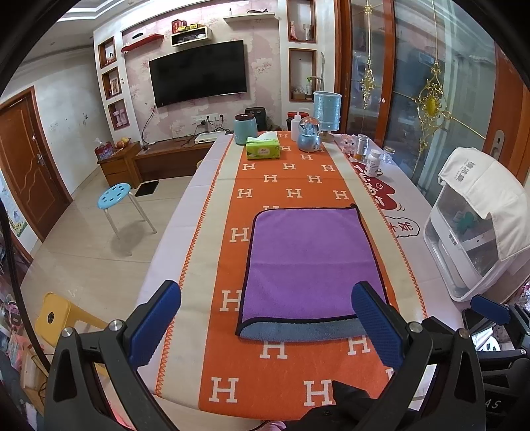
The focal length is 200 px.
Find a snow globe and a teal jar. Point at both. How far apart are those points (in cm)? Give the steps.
Snow globe: pixel (309, 135), depth ≈ 79.3 cm
Teal jar: pixel (246, 128), depth ≈ 85.2 cm
Gap across the image ≈ 27.8 cm
Depth gap = 85.2 − 79.3 = 5.9 cm
Total distance = √(gap across the image² + depth gap²) = √(27.8² + 5.9²) = 28.4 cm
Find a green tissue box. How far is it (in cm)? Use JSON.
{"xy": [263, 149], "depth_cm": 76.0}
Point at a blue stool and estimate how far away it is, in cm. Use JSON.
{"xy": [114, 196], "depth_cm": 120.3}
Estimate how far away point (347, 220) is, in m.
0.51
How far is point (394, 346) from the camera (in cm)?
5.9
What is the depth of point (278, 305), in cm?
35.6
